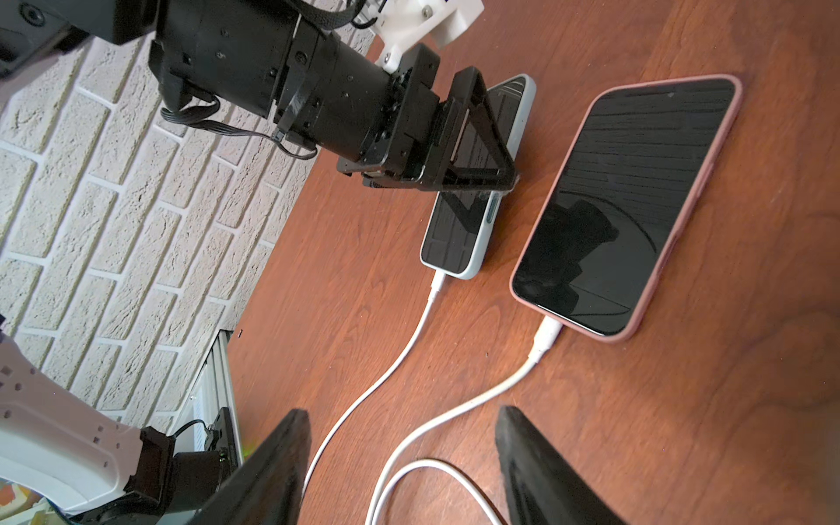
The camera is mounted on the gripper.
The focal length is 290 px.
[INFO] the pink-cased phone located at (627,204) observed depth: 17.1 centimetres
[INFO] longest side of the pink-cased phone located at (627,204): 15.3 centimetres
